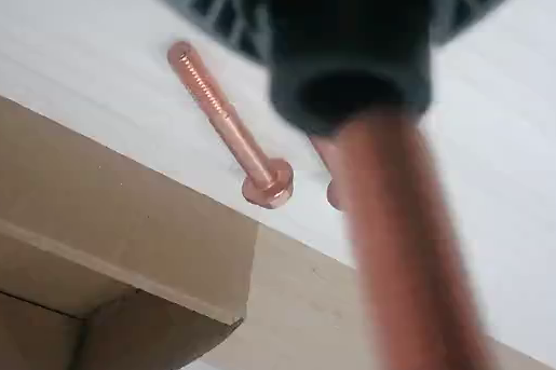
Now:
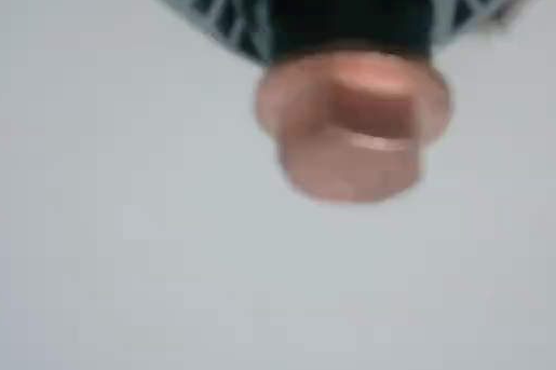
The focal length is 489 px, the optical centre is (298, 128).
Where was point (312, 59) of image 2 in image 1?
moved
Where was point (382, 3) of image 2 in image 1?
on the gripper
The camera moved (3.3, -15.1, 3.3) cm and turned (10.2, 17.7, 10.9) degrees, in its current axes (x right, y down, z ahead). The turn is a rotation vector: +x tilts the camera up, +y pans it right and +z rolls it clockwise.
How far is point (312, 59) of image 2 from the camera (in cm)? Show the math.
In image 1: it moved, so can't triangulate
Depth: about 9.3 cm
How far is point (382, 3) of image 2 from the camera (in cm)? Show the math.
In image 1: it moves with the camera, so can't triangulate
Depth: about 9.7 cm
